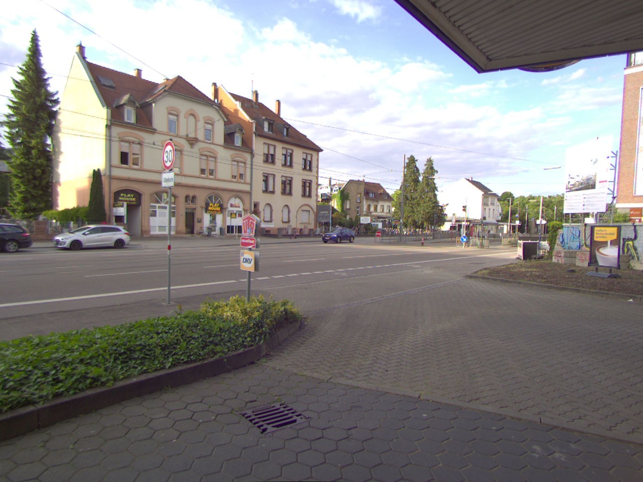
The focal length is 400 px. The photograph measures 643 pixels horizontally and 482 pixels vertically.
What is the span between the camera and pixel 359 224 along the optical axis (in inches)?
2571

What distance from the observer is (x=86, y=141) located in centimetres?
3328

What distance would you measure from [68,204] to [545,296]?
39.9 m

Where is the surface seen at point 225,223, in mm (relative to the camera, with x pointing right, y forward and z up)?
(-10355, 42084, 1772)

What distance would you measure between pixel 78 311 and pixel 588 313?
9.51m

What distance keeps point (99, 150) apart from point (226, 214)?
13792 millimetres

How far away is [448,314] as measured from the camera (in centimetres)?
779

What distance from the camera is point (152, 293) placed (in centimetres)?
966

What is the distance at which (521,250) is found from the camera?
2407cm

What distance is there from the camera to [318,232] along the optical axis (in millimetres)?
49825

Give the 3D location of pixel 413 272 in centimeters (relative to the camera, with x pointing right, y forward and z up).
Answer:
(352, 1545, -117)

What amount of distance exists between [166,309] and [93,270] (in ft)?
22.1

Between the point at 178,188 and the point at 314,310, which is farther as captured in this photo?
the point at 178,188

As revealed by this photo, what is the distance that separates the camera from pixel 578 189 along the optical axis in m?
18.7

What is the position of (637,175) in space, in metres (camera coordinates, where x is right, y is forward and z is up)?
(25.60, 33.60, 5.10)

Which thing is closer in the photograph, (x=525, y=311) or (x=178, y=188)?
(x=525, y=311)

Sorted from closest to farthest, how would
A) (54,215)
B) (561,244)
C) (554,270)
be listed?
(554,270)
(561,244)
(54,215)

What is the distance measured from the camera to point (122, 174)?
3263 centimetres

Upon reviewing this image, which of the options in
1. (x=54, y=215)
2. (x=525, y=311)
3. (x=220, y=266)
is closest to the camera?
(x=525, y=311)

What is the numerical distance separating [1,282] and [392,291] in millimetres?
10254

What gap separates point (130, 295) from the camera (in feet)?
30.5

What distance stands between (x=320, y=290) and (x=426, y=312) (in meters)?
3.48

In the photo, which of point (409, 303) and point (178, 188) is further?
point (178, 188)
